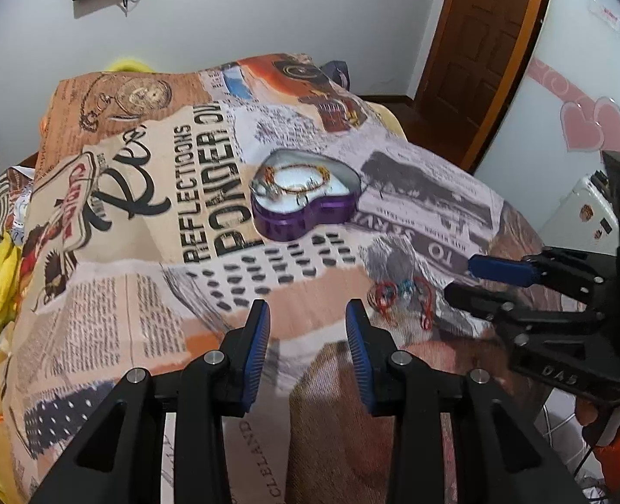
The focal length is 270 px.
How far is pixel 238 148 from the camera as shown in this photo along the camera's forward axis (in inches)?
11.54

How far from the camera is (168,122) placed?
29.6 cm

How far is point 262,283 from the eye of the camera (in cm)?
19.8

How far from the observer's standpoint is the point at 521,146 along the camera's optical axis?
81.5cm

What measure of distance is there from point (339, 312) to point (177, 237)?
152 mm

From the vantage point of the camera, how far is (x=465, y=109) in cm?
146.4

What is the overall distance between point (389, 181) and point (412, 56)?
2085 mm

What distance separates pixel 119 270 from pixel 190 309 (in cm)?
6.5

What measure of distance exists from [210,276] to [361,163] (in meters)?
0.213

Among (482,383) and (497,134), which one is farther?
(497,134)

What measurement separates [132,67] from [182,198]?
1.222 m

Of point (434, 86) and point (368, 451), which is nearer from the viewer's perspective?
point (368, 451)

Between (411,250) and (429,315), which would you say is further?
(411,250)

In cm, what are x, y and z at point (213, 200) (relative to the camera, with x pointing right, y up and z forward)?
(-9.6, 5.1, 25.1)

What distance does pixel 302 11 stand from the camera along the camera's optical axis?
3.300 feet

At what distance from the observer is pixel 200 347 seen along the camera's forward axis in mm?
141

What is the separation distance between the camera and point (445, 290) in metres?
0.163

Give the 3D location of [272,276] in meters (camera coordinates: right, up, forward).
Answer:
(-0.028, -0.019, 0.203)

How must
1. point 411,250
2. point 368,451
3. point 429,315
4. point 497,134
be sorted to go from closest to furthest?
point 368,451, point 429,315, point 411,250, point 497,134

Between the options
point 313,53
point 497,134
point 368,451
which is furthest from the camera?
point 313,53

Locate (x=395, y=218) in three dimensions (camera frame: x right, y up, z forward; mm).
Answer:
(82, 32, 248)

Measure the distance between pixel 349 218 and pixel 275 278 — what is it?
0.092m

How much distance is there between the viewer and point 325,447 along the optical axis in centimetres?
11.6
